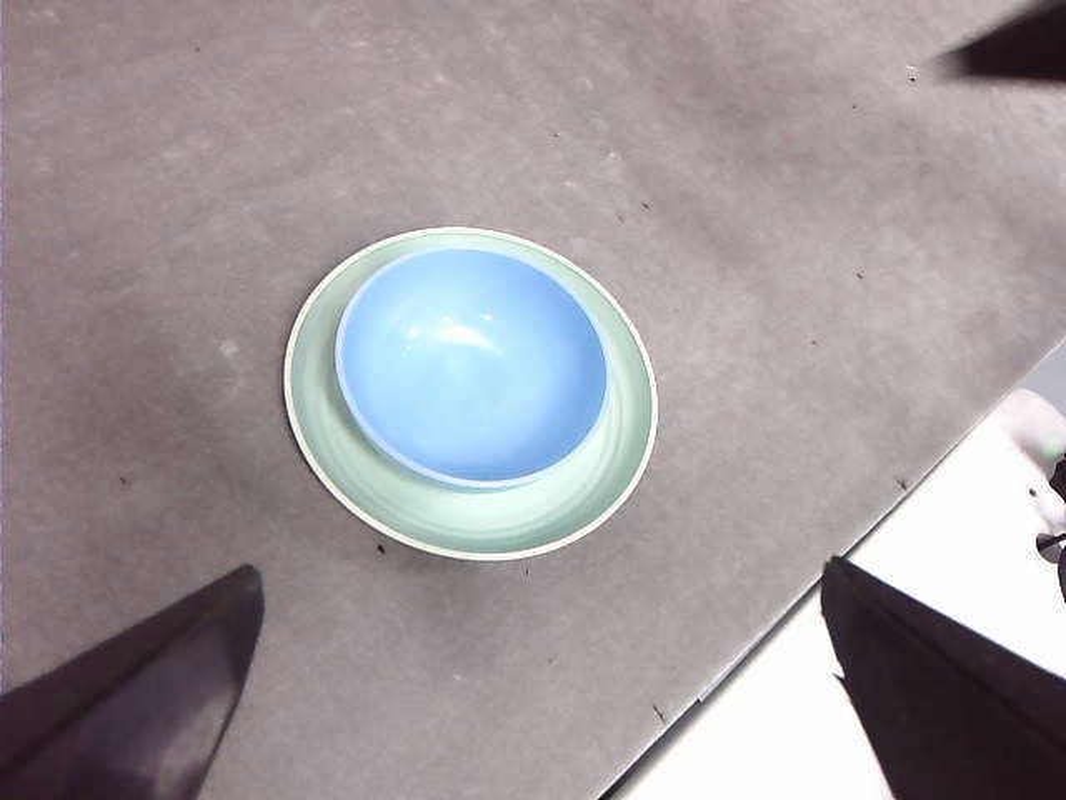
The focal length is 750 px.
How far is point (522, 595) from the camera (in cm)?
38.5
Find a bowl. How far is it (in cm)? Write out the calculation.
Position in the image: (472, 359)
Opposite edges: (337, 369), (607, 369)
Span in pixels = 607 - 337 = 270 px
Real span ≈ 14.2 cm
Distance = focal length · real span / span in pixels = 750 · 14.2 / 270 = 39.4 cm
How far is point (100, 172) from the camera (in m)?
0.433
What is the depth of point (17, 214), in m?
0.408
